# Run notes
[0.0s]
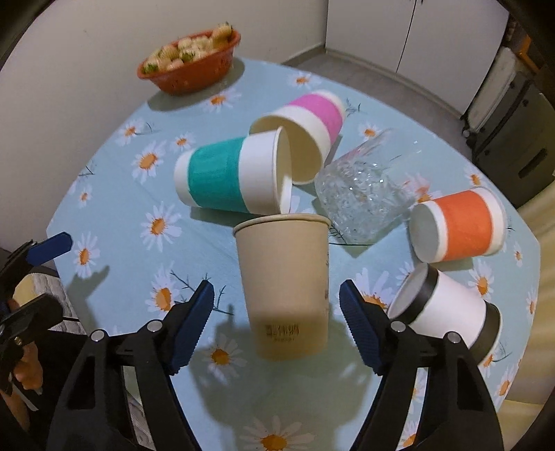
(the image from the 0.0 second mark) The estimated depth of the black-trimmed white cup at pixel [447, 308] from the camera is 10.2 cm.
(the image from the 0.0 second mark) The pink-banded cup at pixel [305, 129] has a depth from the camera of 14.4 cm.
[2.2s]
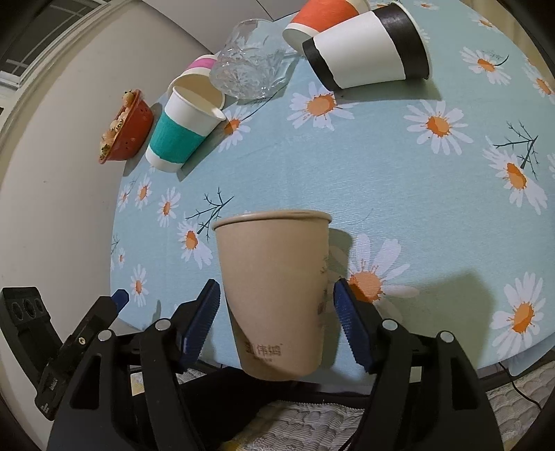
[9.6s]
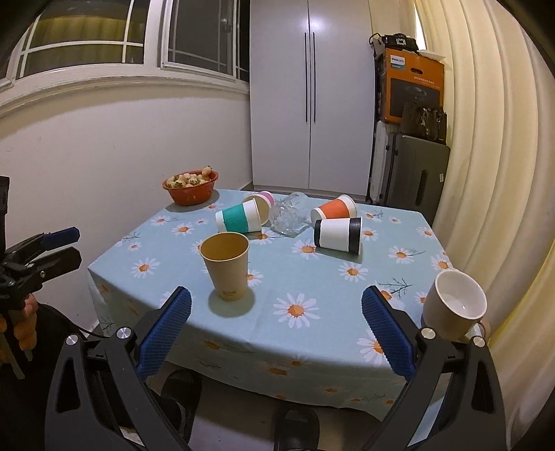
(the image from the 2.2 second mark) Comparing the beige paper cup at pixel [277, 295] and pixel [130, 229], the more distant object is pixel [130, 229].
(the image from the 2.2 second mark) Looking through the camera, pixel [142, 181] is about 32.1 cm away.
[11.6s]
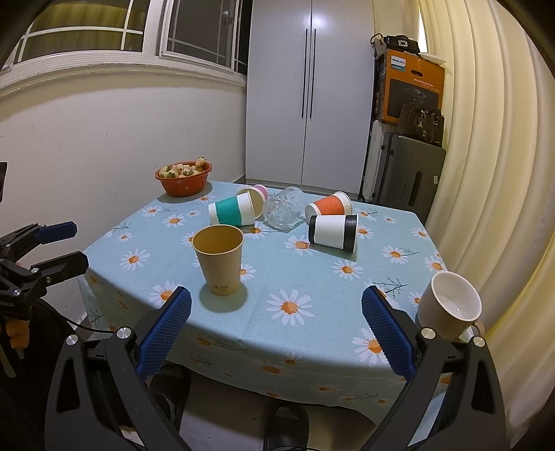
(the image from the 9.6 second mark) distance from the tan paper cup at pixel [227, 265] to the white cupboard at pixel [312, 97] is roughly 158.7 cm
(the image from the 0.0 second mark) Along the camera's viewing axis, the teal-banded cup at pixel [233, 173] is 14.3 cm out.
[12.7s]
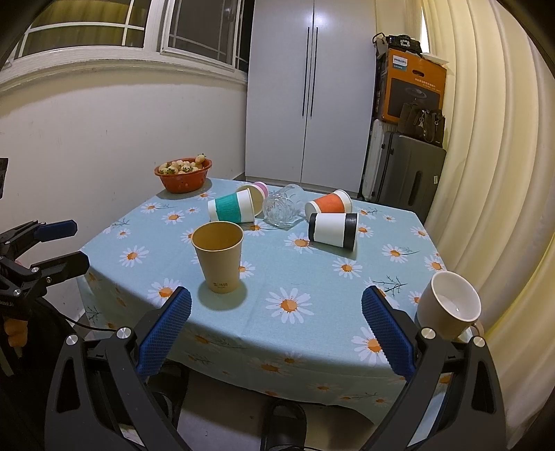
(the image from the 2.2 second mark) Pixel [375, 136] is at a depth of 13.5 cm.
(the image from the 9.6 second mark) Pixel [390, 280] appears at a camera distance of 32.9 cm.
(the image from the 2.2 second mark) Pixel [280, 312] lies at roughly 9.1 cm from the camera.
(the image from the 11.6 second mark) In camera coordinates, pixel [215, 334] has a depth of 24.4 cm.
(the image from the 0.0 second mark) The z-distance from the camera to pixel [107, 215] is 21.1 cm.
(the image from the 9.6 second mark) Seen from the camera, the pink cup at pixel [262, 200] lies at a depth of 47.7 cm.
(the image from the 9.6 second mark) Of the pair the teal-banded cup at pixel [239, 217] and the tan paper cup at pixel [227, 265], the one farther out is the teal-banded cup.
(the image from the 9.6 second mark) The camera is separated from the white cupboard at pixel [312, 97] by 138.7 cm.
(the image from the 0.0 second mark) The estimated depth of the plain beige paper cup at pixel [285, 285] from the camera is 11.6 cm.
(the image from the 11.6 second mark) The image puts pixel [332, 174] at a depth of 165.9 cm.
